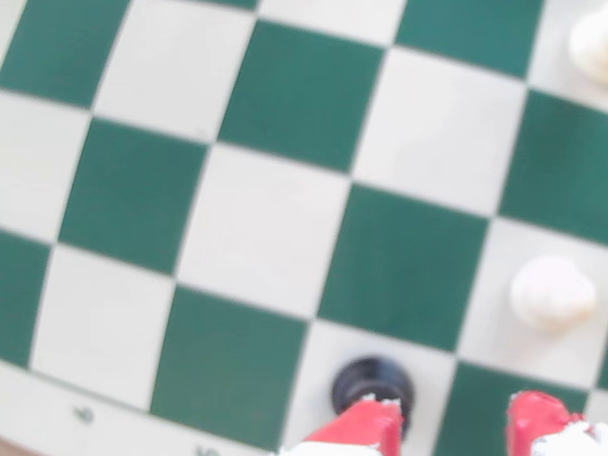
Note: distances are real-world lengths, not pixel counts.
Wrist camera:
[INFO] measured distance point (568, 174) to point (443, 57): 2 in
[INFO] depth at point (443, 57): 8 in
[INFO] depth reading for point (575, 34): 7 in
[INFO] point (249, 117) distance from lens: 8 in
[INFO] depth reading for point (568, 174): 7 in
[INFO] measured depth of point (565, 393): 7 in
